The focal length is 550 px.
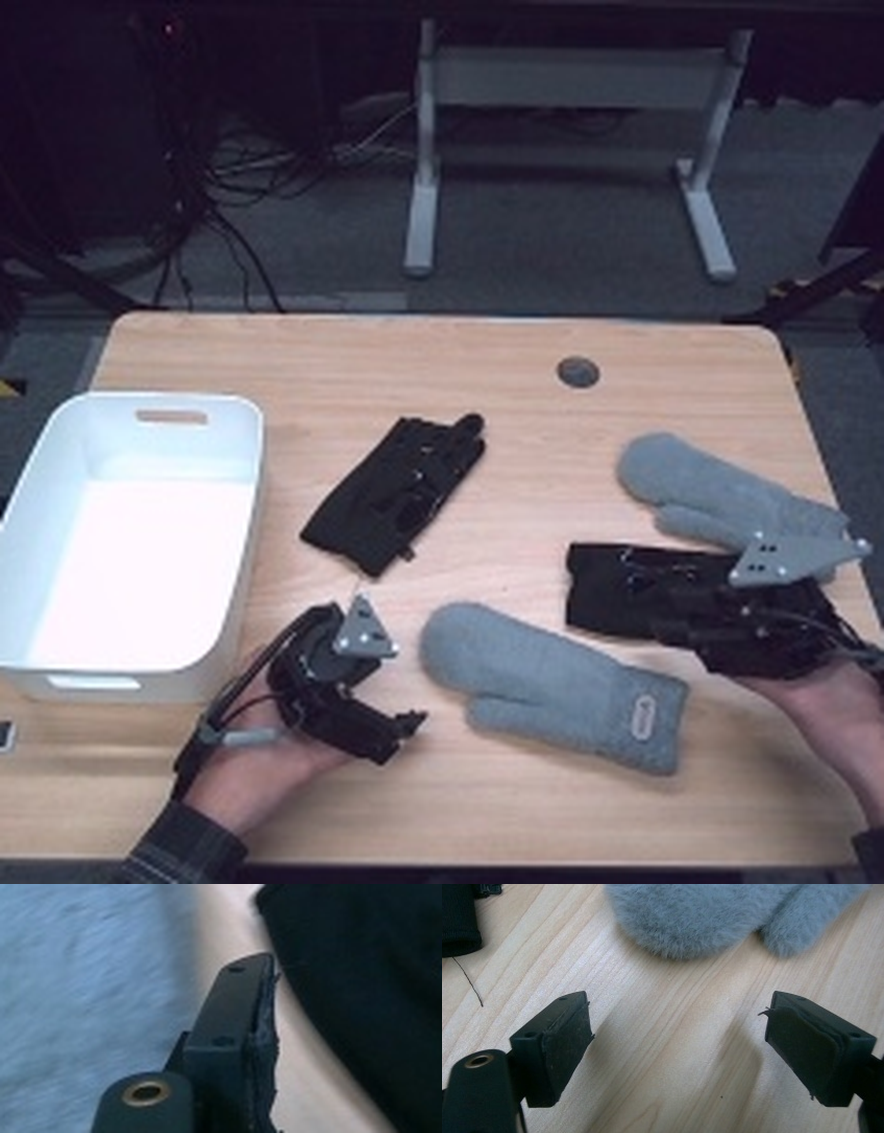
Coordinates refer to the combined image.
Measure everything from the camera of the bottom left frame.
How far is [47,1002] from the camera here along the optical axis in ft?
0.50

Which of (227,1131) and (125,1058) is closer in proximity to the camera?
(227,1131)

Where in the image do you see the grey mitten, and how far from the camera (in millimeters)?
[21, 946], 162 millimeters

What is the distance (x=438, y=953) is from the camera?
15.3 cm

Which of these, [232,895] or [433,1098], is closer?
[433,1098]

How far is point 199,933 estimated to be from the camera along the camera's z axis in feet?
0.63

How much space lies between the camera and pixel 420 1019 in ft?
0.48

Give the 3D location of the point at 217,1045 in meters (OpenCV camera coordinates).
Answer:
(0.000, 0.005, 0.075)

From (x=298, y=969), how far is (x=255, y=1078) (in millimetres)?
87

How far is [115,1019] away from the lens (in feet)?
0.49

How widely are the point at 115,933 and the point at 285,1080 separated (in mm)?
64

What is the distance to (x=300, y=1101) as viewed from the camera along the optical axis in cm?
15.8

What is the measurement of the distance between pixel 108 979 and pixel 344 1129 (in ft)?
0.25

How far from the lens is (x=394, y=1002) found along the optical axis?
15.0 cm

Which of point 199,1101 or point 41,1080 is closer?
point 199,1101

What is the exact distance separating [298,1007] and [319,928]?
0.03 metres

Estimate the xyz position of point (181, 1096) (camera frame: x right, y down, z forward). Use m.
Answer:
(-0.004, 0.010, 0.070)

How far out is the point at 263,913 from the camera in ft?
0.58
